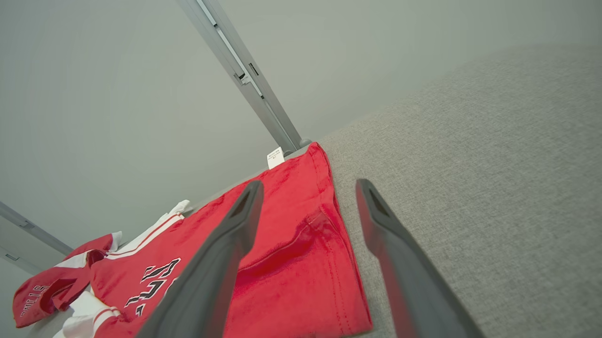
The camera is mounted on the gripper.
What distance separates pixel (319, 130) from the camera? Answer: 60.8 centimeters
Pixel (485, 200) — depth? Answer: 16.6 centimeters
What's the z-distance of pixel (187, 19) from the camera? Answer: 47.4 centimeters
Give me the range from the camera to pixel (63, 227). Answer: 77.2 centimeters
